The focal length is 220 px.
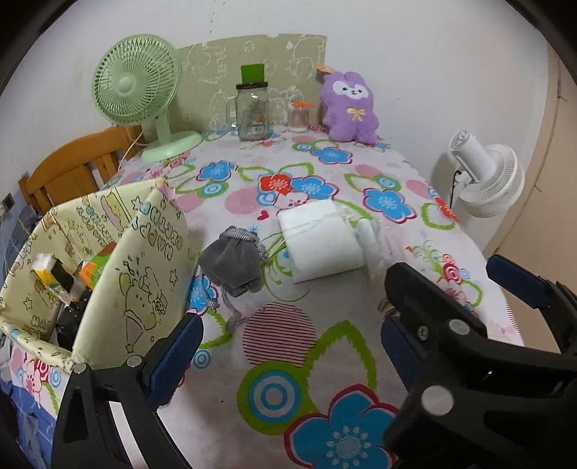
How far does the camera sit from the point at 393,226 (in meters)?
0.256

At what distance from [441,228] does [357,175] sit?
16.3 centimetres

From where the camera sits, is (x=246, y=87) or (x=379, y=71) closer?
(x=246, y=87)

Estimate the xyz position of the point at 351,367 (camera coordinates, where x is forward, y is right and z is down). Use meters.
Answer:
(0.146, 0.045, 0.086)

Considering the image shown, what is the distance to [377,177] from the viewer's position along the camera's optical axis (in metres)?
0.342

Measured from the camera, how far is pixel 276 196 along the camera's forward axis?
29.3 centimetres

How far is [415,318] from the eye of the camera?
2.56 inches

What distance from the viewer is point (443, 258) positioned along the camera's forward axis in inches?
8.58

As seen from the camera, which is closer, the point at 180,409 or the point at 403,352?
the point at 403,352

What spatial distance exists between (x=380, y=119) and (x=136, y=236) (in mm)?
684

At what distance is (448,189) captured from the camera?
71.3cm

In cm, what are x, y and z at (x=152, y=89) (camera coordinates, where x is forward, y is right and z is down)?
(27.7, -26.8, -31.4)

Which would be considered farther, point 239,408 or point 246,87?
point 246,87

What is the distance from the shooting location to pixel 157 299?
0.424ft

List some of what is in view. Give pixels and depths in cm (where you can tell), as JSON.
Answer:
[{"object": "small swab jar", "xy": [298, 116], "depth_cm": 47.2}, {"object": "glass jar", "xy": [252, 112]}, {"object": "folded white cloth", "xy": [325, 245], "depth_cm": 20.0}, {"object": "yellow patterned fabric box", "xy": [144, 260], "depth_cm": 11.7}, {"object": "green desk fan", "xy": [135, 83]}, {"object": "purple plush bunny", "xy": [348, 105], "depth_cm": 41.4}]

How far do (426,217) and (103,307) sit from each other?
0.352 meters

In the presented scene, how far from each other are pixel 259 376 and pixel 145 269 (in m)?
0.107

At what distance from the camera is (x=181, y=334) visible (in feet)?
0.281
